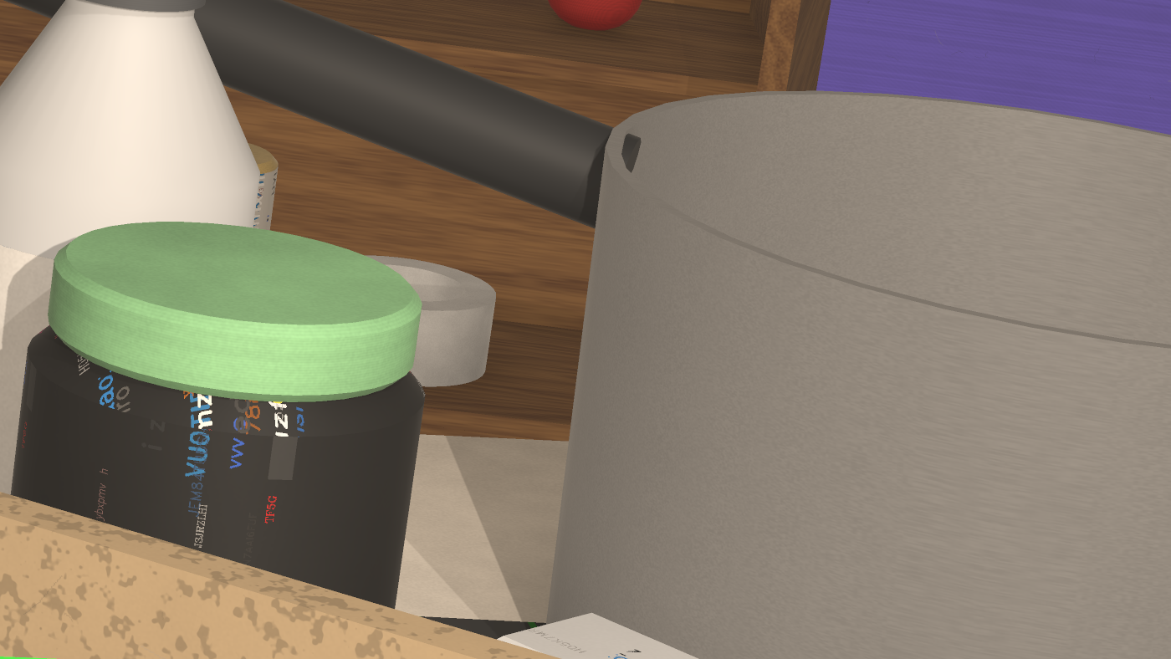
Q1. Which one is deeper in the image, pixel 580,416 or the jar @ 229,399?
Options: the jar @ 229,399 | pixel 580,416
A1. pixel 580,416

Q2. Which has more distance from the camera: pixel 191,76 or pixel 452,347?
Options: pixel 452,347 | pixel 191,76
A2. pixel 452,347

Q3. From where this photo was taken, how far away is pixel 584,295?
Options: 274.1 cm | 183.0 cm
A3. 274.1 cm

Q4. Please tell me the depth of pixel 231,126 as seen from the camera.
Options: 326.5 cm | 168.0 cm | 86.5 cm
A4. 86.5 cm

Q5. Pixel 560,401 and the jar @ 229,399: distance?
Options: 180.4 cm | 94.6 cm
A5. 180.4 cm

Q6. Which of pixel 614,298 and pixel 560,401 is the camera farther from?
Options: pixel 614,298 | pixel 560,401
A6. pixel 560,401

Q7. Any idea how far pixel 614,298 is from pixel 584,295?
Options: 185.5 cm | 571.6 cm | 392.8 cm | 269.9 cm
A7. 185.5 cm

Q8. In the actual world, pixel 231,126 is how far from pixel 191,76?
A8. 1.5 cm

